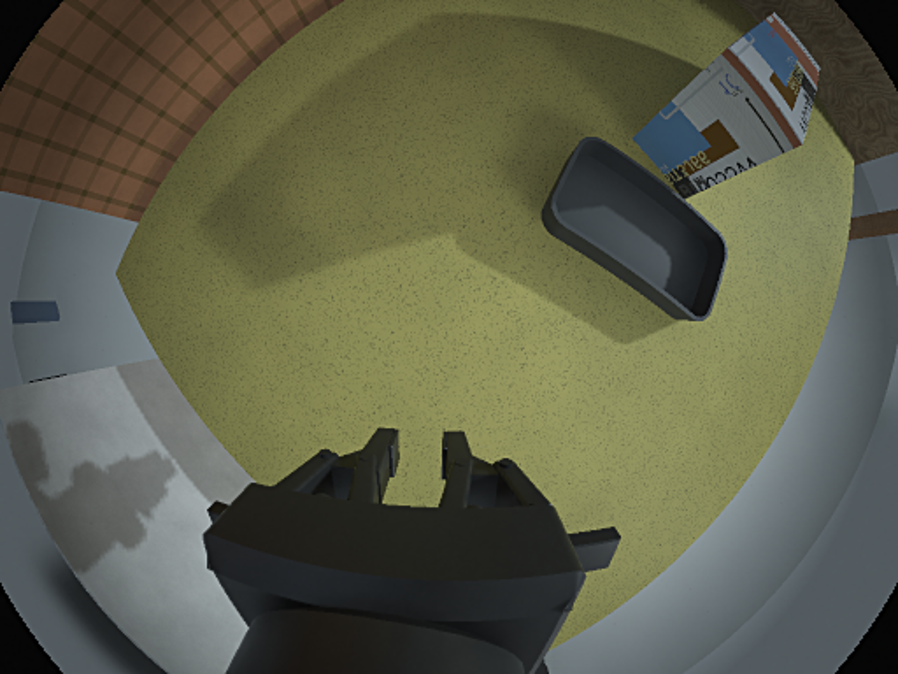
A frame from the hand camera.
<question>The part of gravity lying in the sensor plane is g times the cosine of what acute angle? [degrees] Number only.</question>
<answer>86</answer>
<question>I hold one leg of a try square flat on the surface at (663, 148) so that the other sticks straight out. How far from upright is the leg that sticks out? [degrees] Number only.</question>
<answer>90</answer>
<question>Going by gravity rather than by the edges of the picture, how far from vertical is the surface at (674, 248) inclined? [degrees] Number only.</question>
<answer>90</answer>
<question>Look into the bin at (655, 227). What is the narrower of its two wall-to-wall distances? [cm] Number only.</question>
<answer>6.7</answer>
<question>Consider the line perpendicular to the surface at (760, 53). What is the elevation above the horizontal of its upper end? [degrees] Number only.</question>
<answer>90</answer>
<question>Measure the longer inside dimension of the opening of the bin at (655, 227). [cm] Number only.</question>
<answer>13.3</answer>
